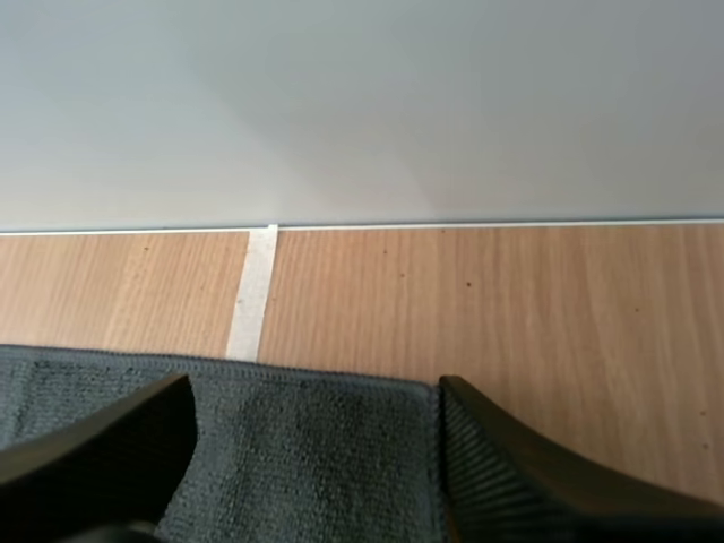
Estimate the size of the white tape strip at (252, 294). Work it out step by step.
Actual size ≈ 4.6 cm
Edges: (241, 359), (264, 228)
Apparent size = sqrt((264 - 241)^2 + (359 - 228)^2) = 133 px
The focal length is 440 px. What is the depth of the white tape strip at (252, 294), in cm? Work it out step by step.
Depth = focal length * actual size / apparent size = 440 * 4.6 / 133 = 15.2 cm
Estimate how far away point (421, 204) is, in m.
0.134
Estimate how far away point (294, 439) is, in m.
0.131
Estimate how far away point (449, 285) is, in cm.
13.3
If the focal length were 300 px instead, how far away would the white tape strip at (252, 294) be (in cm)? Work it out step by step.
Depth = focal length * actual size / apparent size = 300 * 4.6 / 133 = 10.4 cm
